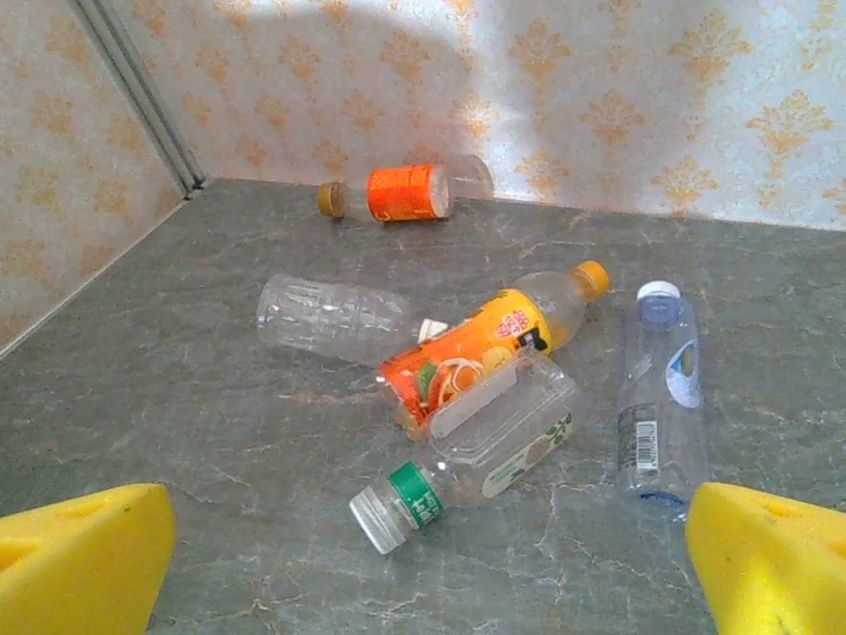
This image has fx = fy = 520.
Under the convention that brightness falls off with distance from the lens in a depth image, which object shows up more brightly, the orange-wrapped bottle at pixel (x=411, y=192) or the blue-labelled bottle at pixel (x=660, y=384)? The blue-labelled bottle.
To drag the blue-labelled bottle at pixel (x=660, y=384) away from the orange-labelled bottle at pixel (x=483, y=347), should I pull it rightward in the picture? Yes.
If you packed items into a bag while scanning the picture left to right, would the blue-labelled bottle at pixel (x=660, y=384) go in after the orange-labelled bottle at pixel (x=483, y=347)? Yes.
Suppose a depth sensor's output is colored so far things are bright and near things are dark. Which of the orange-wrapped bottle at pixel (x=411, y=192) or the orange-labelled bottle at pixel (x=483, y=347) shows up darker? The orange-labelled bottle.
